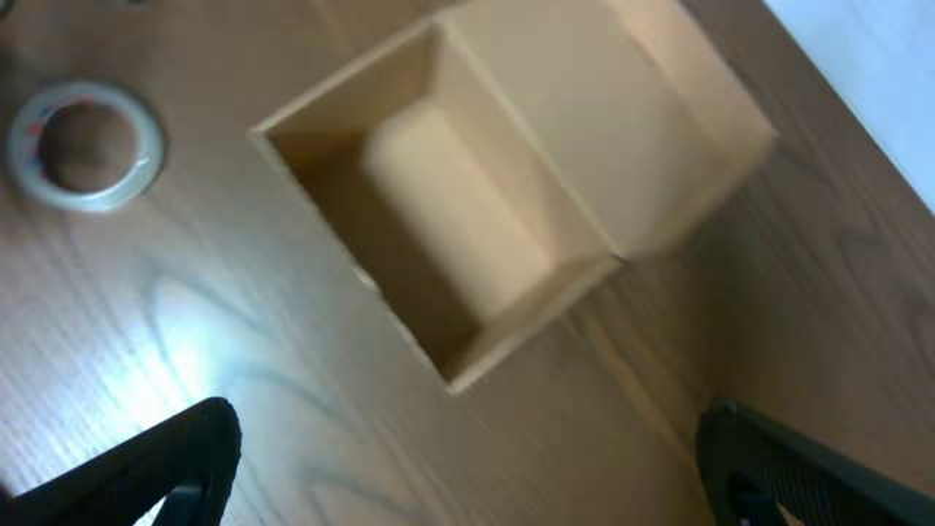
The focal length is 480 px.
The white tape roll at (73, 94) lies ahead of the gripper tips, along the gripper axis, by 30.6 cm.
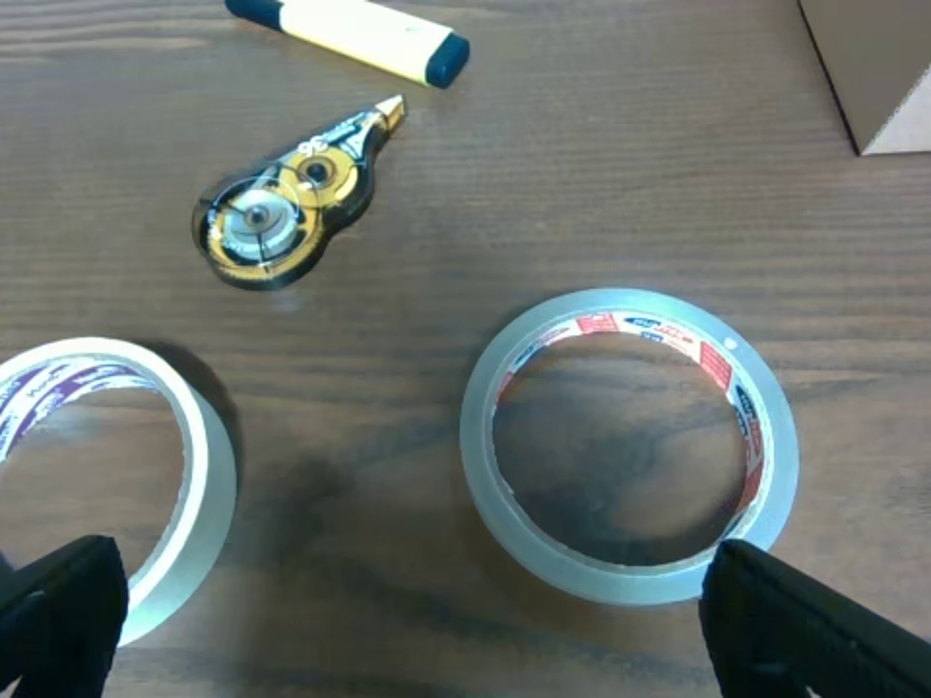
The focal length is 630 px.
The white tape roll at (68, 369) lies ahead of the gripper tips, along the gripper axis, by 10.5 cm.
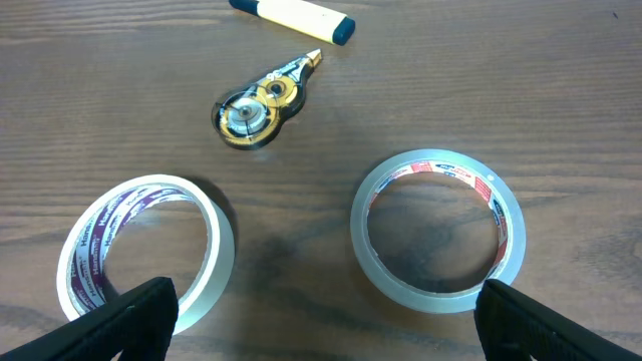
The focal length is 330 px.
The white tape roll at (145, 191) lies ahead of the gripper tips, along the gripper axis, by 10.5 cm.
